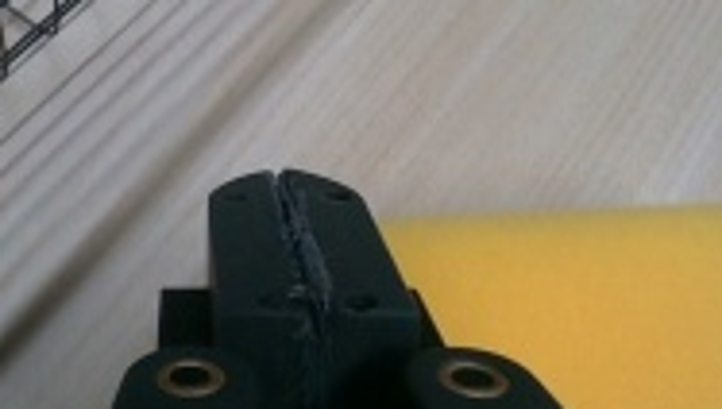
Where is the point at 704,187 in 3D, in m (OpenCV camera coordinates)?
(0.065, -0.004, 0.176)

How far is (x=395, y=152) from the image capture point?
16.0 centimetres

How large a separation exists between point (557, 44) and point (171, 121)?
82mm

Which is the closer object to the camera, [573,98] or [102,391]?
[102,391]

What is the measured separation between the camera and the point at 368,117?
0.529 ft

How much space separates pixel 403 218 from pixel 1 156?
2.83 inches

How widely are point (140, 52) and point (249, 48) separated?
0.068 ft

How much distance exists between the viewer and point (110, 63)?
0.15 m

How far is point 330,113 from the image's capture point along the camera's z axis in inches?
6.27

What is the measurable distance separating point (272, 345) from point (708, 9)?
0.15 metres

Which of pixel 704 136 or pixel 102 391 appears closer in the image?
pixel 102 391

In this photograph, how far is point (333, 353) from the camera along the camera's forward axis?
0.08 meters

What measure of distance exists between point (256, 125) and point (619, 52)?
0.08 metres

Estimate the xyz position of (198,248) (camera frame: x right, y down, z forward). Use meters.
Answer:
(-0.028, 0.008, 0.141)

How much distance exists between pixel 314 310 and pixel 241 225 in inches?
0.69

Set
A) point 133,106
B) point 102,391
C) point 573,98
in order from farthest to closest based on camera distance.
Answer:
point 573,98 → point 133,106 → point 102,391

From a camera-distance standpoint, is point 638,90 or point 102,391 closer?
point 102,391

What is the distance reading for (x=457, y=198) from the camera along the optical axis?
0.16m

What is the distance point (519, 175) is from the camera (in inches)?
6.52

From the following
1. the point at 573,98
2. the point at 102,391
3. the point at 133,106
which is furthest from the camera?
the point at 573,98

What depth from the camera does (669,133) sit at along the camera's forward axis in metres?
0.18

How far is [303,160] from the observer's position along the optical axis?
15.3cm

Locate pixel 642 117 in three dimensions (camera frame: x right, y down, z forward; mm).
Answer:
(55, -17, 179)
